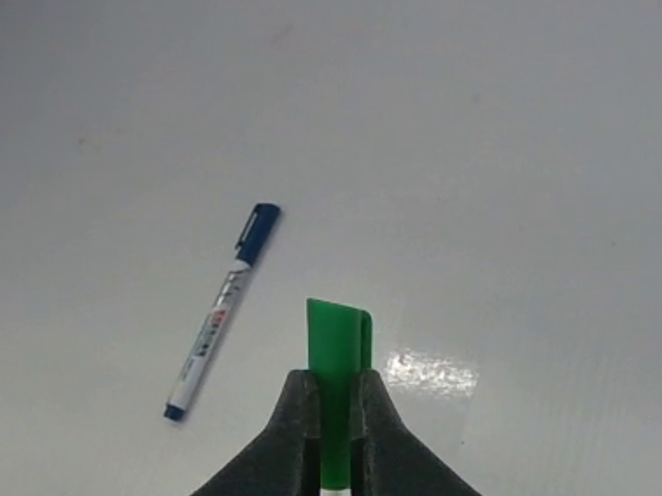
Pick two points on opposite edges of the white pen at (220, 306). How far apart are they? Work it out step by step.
Actual size ≈ 14.0 cm
Edge pixels: (168, 418), (270, 203)
Size in pixels = √((270 - 168)² + (418 - 203)²) = 238 px
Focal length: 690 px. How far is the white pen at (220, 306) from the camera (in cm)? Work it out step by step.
Distance from the camera = focal length · actual size / size in pixels = 690 · 14.0 / 238 = 40.6 cm
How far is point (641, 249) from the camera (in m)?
0.329
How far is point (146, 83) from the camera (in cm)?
53.6
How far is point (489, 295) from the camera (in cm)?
34.8
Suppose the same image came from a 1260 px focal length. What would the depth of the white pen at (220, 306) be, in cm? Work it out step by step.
Distance from the camera = focal length · actual size / size in pixels = 1260 · 14.0 / 238 = 74.1 cm
